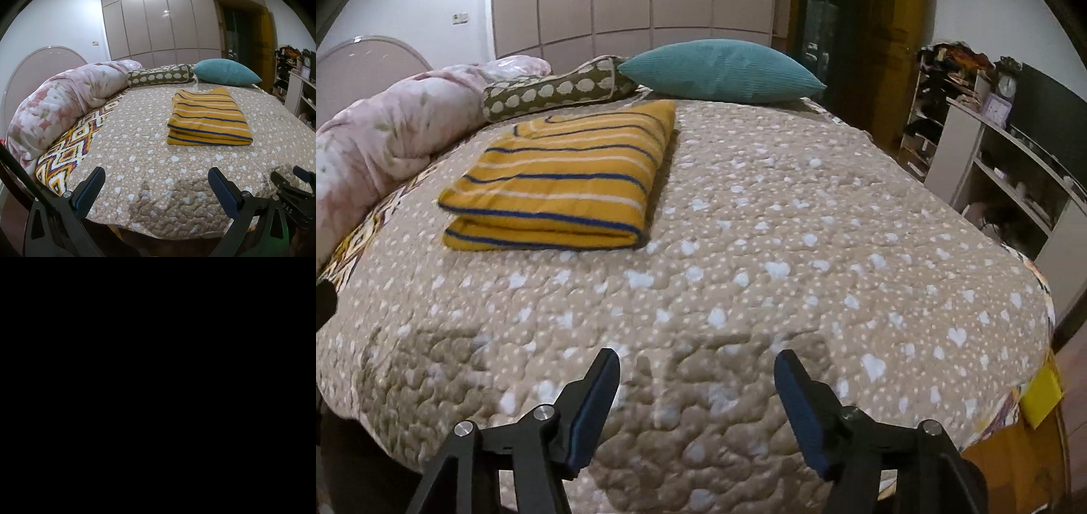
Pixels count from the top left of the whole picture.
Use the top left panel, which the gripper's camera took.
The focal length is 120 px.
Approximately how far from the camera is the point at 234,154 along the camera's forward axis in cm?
22.7

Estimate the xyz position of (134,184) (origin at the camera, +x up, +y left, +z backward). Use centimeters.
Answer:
(-9.6, 4.1, -20.7)

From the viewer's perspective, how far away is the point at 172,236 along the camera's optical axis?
0.14 metres

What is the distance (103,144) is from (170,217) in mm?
260

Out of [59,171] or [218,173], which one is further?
[59,171]

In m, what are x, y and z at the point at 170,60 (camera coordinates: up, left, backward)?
(1.330, -0.236, -1.968)

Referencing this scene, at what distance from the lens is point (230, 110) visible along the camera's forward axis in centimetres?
27.7

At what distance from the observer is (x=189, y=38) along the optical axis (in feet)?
5.31

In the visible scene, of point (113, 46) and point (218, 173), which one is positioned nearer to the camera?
point (218, 173)

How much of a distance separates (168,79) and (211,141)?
0.53 meters

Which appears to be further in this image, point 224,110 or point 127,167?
point 224,110

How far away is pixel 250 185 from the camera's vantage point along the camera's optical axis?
0.534ft

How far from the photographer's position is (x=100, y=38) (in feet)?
5.20

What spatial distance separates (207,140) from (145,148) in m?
0.15

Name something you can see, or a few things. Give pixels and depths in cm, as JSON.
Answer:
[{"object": "beige heart-print quilt", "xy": [149, 158], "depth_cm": 26.4}, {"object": "olive patterned bolster", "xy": [160, 76], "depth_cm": 66.6}, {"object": "teal pillow", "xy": [225, 71], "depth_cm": 53.1}, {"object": "rolled pink floral blanket", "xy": [65, 103], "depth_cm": 40.6}]

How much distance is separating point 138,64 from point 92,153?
1195mm

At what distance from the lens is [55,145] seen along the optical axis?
0.37m

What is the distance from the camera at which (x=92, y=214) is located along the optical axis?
170 millimetres
